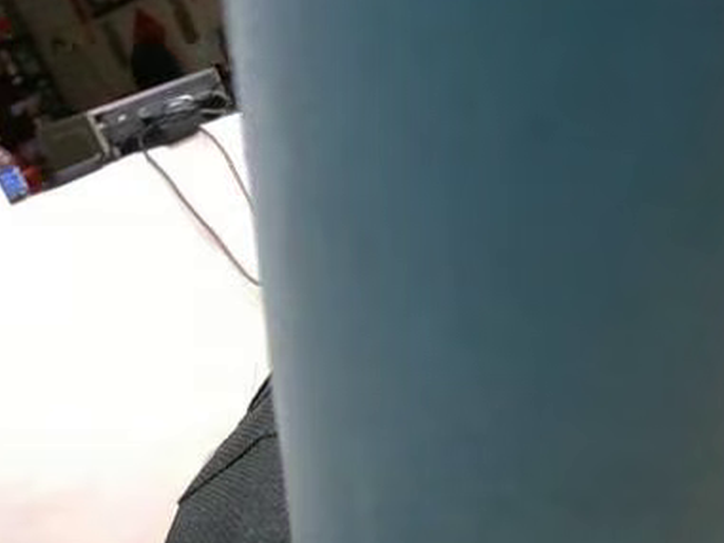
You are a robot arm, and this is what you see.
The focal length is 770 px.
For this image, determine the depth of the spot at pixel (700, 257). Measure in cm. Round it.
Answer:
Roughly 4 centimetres
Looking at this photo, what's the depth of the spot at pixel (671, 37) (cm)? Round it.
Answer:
Roughly 4 centimetres
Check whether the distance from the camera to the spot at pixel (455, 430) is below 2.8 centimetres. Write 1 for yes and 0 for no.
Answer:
0
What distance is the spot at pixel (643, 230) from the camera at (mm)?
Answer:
Roughly 44 millimetres
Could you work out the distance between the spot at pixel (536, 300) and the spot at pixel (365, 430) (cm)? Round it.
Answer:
Roughly 2 centimetres
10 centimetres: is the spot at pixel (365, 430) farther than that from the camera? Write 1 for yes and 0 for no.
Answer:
0
